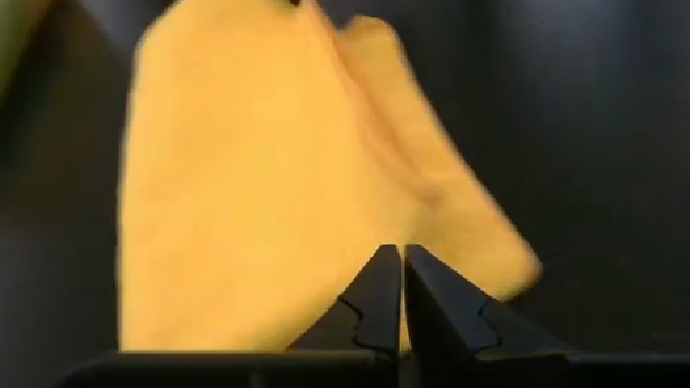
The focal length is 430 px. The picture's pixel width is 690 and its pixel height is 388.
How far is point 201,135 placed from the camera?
0.212 metres

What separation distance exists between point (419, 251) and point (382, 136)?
102 mm

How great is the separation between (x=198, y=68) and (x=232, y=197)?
3.36 inches

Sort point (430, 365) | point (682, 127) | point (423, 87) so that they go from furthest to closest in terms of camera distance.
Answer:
1. point (423, 87)
2. point (682, 127)
3. point (430, 365)

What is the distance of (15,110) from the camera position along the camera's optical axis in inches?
12.16

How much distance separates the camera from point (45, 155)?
0.273 meters

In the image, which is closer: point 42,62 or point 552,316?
point 552,316

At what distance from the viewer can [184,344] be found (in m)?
0.158

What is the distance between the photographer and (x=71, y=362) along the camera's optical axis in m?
0.188

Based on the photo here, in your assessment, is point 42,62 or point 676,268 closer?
point 676,268

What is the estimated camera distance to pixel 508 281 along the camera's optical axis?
6.35 inches

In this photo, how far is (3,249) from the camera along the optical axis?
0.773 ft

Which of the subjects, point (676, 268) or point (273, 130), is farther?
point (273, 130)

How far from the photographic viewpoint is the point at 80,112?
0.954 feet

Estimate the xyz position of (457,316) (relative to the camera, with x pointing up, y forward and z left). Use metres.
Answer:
(-0.020, 0.067, -0.018)

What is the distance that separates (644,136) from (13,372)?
0.302 metres

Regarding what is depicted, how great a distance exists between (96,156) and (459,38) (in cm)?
23.0

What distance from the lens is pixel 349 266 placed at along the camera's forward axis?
155 millimetres

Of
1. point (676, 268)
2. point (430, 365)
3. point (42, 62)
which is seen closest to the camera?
point (430, 365)

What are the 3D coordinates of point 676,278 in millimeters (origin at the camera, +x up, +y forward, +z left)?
(-32, 152, -124)

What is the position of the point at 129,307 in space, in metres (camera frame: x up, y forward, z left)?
(-0.047, 0.177, 0.088)
